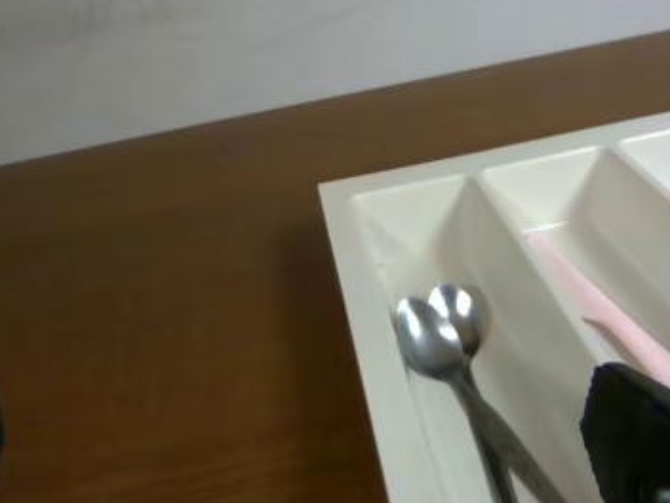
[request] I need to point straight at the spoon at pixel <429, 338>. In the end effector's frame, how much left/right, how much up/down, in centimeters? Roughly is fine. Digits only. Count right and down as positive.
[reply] +7, +13
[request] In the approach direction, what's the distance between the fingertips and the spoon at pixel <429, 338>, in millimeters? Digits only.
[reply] 169
